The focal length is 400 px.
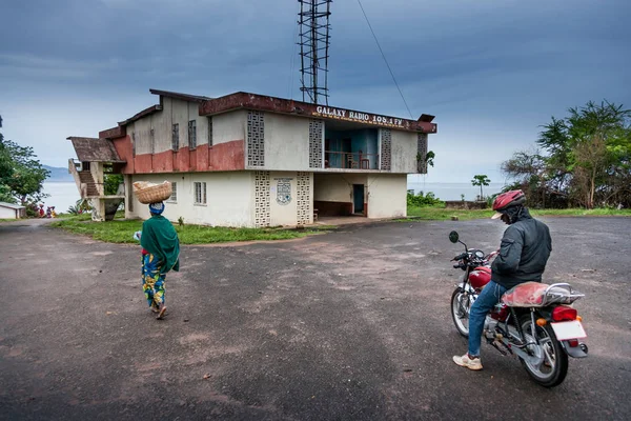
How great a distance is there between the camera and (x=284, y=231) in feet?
51.8

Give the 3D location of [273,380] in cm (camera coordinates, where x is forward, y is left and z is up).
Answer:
(366, 38, -155)

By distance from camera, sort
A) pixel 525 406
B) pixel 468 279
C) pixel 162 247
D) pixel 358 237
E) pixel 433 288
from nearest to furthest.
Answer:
pixel 525 406 → pixel 468 279 → pixel 162 247 → pixel 433 288 → pixel 358 237

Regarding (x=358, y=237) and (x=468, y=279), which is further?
(x=358, y=237)

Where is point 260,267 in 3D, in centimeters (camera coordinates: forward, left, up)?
(871, 120, -124)

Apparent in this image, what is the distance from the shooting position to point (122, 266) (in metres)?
8.95

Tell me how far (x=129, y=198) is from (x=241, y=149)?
13224 mm

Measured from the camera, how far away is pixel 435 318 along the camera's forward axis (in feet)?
17.3

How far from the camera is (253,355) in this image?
421cm

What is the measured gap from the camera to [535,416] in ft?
10.0

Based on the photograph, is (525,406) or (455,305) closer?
(525,406)

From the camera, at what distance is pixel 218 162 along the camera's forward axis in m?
16.6

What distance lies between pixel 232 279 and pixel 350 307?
280 cm

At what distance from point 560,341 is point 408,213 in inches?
902

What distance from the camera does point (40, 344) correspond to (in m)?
4.54

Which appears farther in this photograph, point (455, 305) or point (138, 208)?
point (138, 208)

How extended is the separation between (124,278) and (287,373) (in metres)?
5.27

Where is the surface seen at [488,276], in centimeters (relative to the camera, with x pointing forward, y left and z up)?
(411, -177, -67)

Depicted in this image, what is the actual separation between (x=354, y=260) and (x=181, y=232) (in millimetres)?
8409

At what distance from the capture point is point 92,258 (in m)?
10.2

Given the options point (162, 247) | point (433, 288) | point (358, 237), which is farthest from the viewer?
point (358, 237)

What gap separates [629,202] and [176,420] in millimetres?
29607

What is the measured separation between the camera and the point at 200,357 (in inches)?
165
